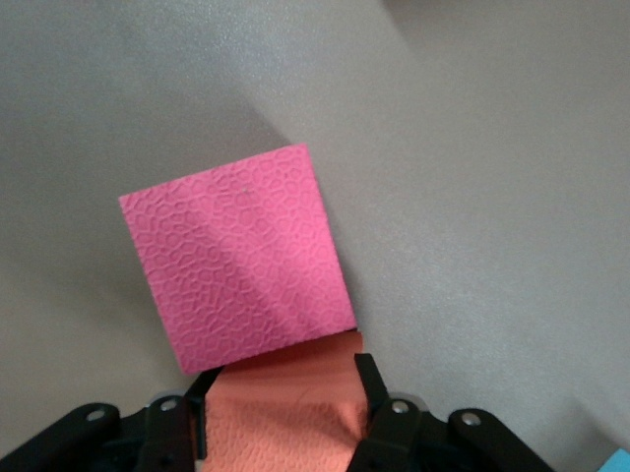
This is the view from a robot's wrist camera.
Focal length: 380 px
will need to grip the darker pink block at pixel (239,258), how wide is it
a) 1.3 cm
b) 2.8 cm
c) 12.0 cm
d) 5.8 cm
d) 5.8 cm
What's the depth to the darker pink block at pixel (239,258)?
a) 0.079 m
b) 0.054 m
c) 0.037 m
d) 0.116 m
d) 0.116 m
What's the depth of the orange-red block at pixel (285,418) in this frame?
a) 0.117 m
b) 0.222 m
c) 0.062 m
a) 0.117 m
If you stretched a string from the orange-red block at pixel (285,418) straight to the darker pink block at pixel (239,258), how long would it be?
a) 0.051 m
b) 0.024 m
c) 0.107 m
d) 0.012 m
a) 0.051 m
